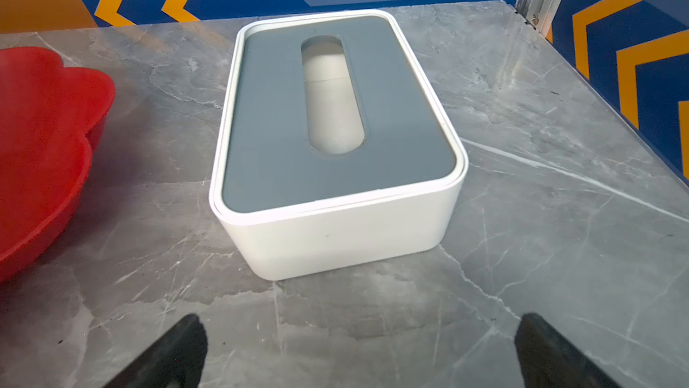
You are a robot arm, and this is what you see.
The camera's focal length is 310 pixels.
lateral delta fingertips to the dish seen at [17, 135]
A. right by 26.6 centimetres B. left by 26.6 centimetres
B. left by 26.6 centimetres
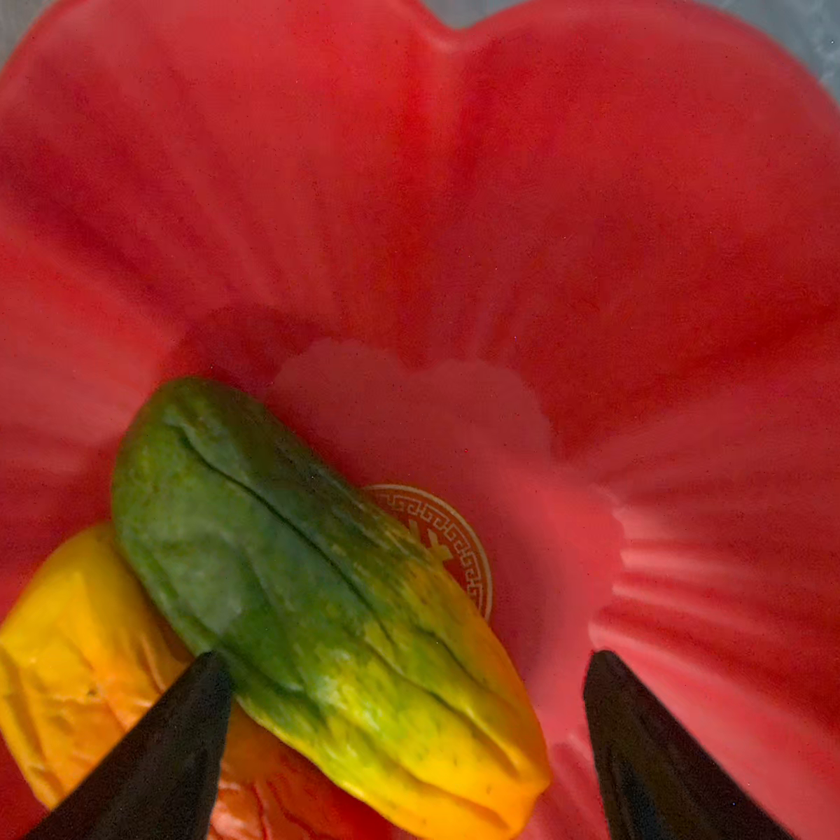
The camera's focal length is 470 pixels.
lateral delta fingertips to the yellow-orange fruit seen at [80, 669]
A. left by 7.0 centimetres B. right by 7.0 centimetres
A. left by 7.0 centimetres
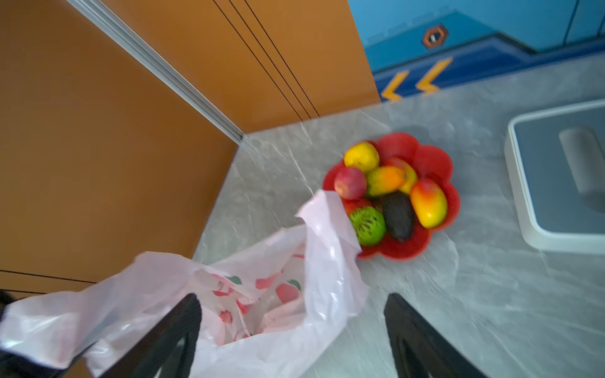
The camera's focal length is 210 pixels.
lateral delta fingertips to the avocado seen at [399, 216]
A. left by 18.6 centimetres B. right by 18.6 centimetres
B. right by 18.6 centimetres
